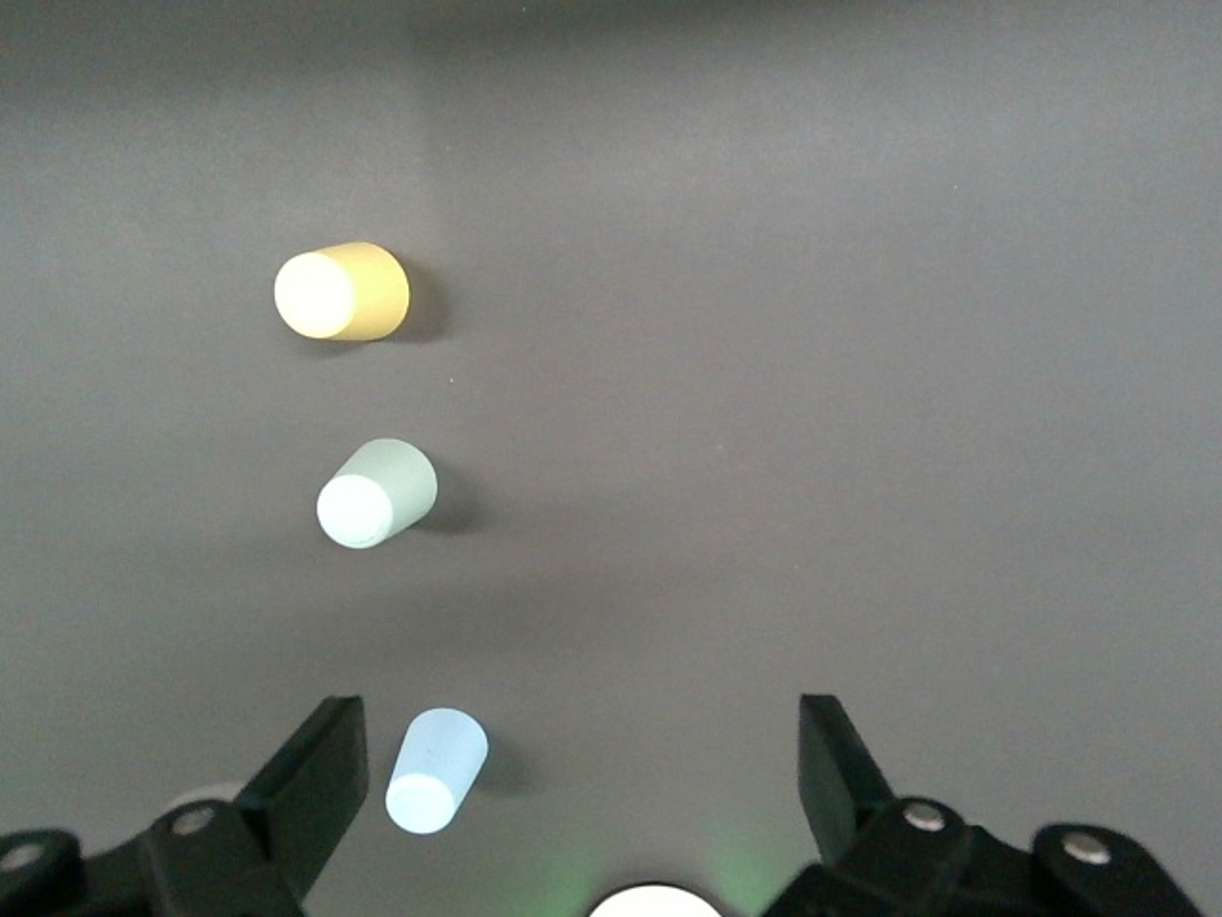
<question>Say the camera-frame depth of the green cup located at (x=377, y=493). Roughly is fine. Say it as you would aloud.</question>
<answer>fifty-three centimetres</answer>
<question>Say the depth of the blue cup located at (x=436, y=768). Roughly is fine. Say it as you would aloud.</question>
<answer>sixty centimetres</answer>
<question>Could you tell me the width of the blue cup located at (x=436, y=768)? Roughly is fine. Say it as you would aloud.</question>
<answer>seven centimetres</answer>
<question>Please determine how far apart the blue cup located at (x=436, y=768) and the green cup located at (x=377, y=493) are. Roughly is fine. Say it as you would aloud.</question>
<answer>twenty-four centimetres</answer>
